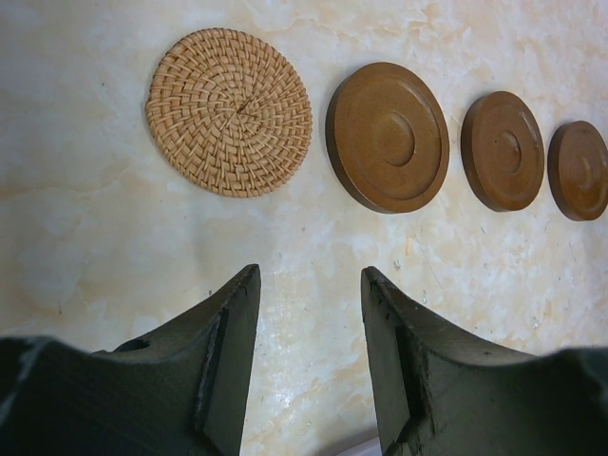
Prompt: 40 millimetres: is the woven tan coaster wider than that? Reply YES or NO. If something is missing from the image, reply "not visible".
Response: YES

